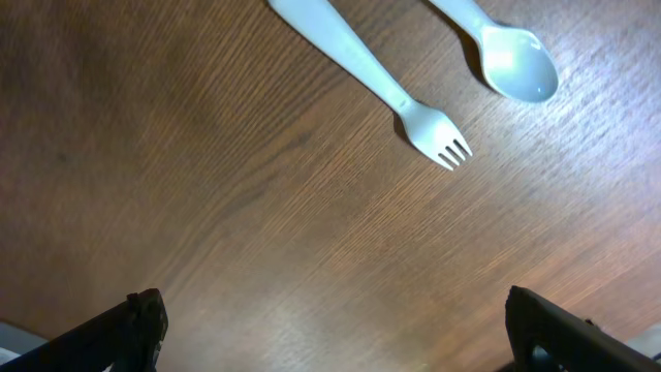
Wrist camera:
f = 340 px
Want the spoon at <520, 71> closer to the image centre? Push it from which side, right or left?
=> Right.
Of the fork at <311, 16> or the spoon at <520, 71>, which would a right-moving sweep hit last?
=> The spoon.
